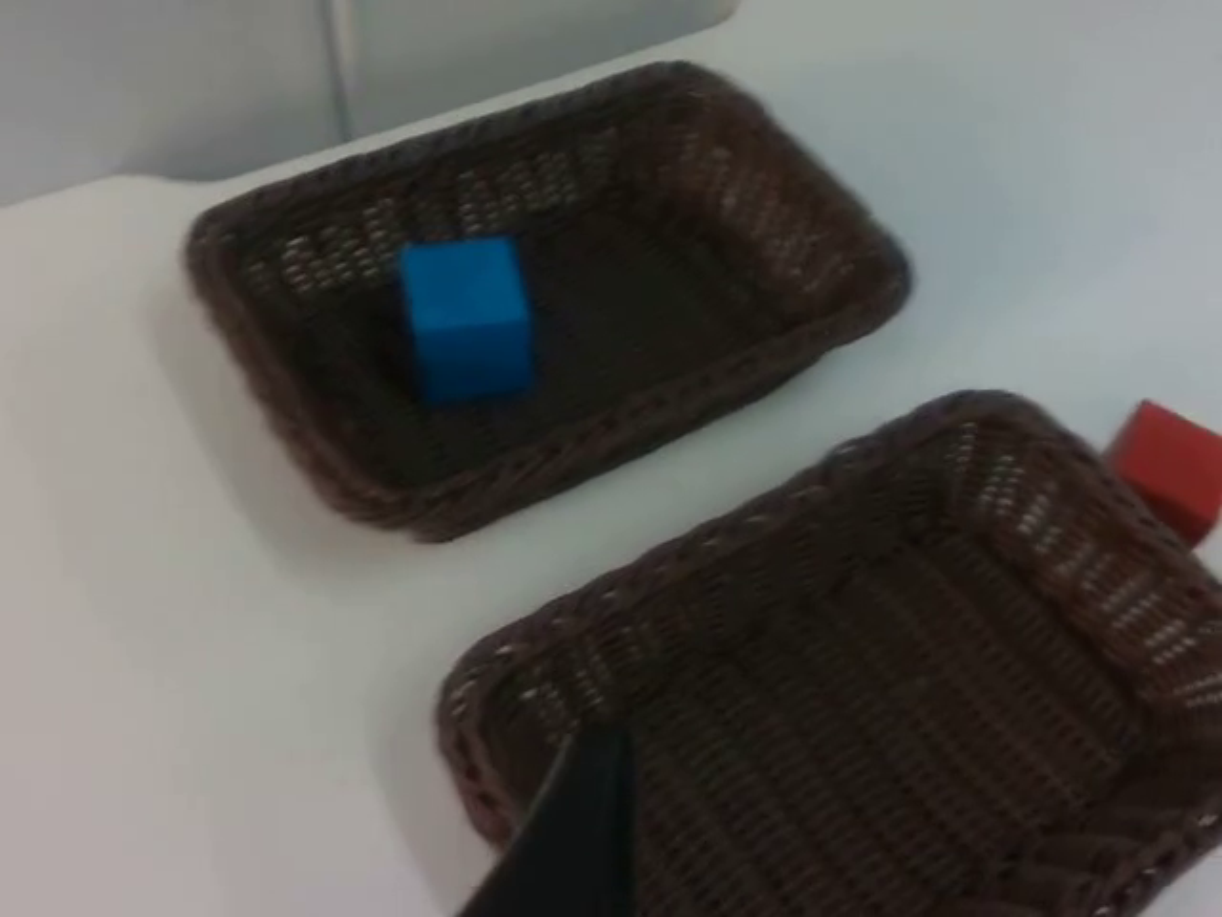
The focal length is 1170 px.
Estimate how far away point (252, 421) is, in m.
0.541
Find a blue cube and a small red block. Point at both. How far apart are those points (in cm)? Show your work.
Blue cube: pixel (468, 310), depth ≈ 49.8 cm
Small red block: pixel (1165, 457), depth ≈ 51.2 cm
Offset in the image plane ≈ 30.7 cm
Depth offset = 51.2 - 49.8 = 1.4 cm
Straight-line distance = √(offset in the image plane² + depth offset²) = √(30.7² + 1.4²) = 30.7 cm
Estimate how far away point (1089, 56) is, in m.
0.777
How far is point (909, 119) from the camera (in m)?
0.720
